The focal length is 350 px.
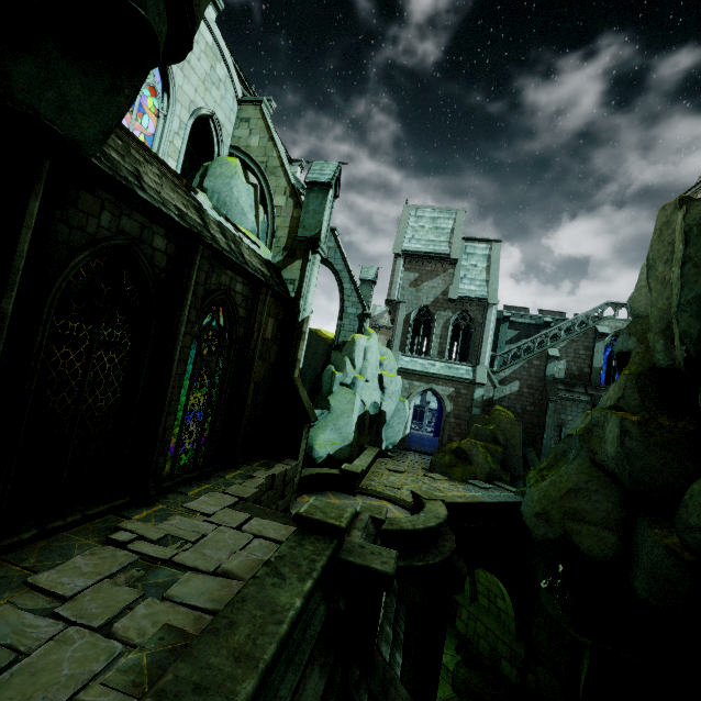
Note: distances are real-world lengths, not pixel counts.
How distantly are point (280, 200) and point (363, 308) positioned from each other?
11842mm

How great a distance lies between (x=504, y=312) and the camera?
30.8 meters

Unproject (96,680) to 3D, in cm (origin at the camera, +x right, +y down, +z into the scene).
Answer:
(-245, 319, 339)

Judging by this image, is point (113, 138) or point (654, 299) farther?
point (654, 299)

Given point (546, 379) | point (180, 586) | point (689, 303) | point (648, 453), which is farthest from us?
point (546, 379)

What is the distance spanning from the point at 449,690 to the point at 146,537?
16905 mm

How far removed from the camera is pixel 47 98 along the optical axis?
326 cm

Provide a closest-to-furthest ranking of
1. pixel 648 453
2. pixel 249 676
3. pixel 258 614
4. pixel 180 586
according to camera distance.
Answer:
pixel 249 676
pixel 258 614
pixel 180 586
pixel 648 453

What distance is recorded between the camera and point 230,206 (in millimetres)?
13471

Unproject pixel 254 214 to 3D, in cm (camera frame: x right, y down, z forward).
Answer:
(-386, -545, 1413)

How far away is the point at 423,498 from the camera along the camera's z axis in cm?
1328

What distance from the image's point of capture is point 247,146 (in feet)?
47.5

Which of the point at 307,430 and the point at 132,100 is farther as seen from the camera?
the point at 307,430

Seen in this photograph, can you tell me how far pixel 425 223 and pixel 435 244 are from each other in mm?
2781

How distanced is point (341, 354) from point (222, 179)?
12786mm

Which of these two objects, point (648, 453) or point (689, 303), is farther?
point (648, 453)

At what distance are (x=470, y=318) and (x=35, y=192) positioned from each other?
91.3ft

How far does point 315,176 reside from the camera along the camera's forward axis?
13565mm

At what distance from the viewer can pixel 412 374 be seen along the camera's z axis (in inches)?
1112

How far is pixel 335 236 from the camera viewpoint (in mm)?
25799

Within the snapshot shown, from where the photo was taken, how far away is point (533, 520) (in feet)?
44.1

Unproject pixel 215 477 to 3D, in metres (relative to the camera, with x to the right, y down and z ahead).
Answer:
(-3.68, 3.48, 9.62)

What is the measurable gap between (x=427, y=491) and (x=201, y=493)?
911 centimetres
